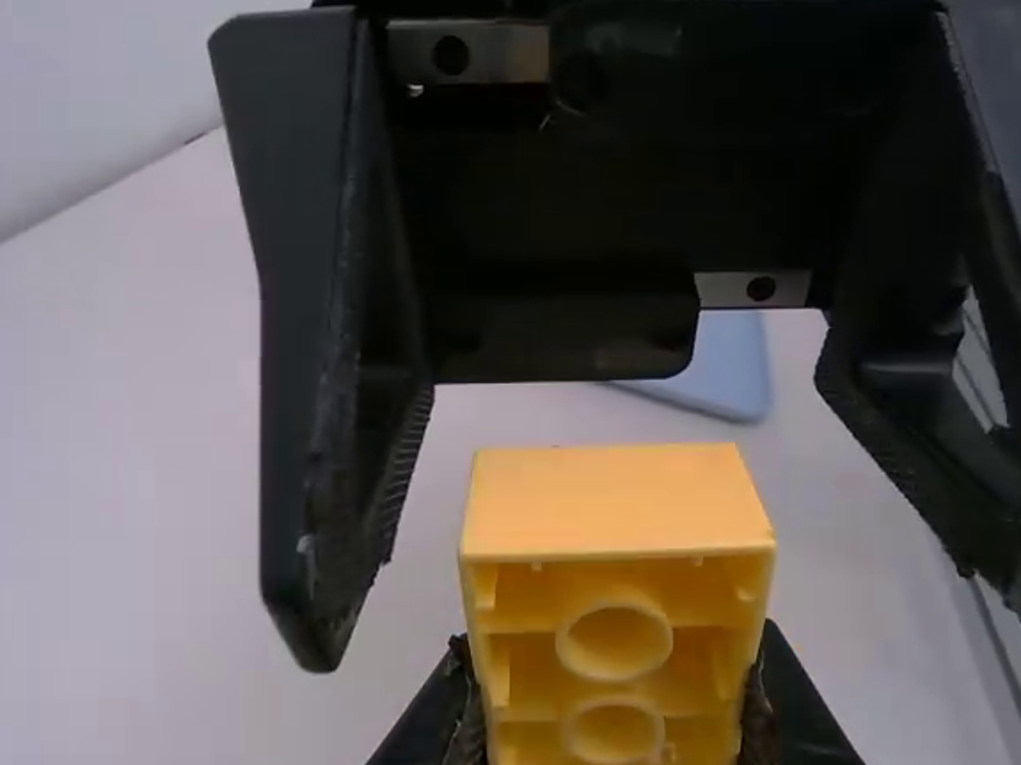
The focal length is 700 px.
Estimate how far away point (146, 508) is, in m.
0.34
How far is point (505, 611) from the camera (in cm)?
7.2
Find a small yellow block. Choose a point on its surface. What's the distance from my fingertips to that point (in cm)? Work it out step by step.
Where the fingertips would meet: at (570, 671), depth ≈ 9.5 cm
Small yellow block: at (617, 563), depth ≈ 7.0 cm
Ahead = object depth - fingertip depth = 7.0 - 9.5 = -2.5 cm
Right of the fingertips ≈ 0.5 cm
Down from the fingertips ≈ -2.0 cm
Total distance = √(ahead² + right² + down²) = √((-2.5)² + 0.5² + (-2.0)²) = 3.2 cm
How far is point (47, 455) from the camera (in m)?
0.35
